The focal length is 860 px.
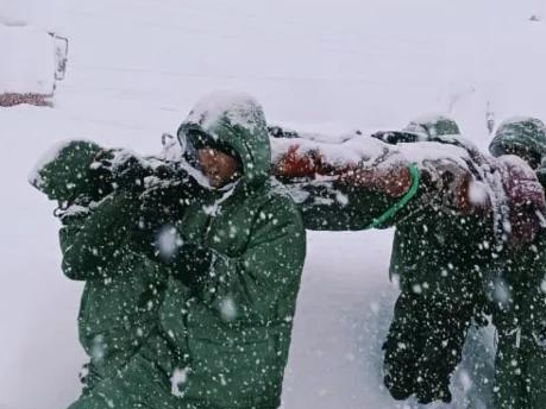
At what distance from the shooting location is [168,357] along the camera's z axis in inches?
158

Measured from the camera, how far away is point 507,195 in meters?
5.09

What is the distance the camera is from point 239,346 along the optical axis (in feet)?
12.4

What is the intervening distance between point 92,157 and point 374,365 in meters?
2.35

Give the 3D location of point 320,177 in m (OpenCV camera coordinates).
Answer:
(0.27, -0.15, 4.80)

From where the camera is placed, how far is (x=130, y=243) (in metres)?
4.22

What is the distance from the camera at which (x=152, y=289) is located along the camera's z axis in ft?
14.8

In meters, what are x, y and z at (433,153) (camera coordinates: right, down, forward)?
(0.93, -0.30, 4.97)

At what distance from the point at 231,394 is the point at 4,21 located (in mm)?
9682

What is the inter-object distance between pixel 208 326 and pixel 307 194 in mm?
1289

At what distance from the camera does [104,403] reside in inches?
158

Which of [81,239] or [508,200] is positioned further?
[508,200]

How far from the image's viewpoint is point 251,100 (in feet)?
12.8

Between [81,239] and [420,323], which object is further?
[420,323]

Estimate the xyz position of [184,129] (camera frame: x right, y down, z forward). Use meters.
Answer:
(-0.37, -0.33, 3.99)

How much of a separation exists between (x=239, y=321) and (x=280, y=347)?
285mm

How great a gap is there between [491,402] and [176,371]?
2.77 m

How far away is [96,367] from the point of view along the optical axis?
453cm

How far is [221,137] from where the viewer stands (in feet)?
12.3

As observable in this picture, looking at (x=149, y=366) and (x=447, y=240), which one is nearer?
(x=149, y=366)

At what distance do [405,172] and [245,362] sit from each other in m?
1.58
